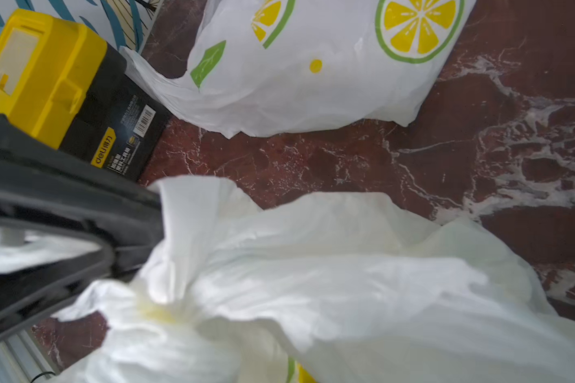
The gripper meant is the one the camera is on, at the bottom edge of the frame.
Could you estimate how far the lemon-print bag @ column 309, row 57 is from the fingertips of the gripper, in cm? Just the number.
25.2
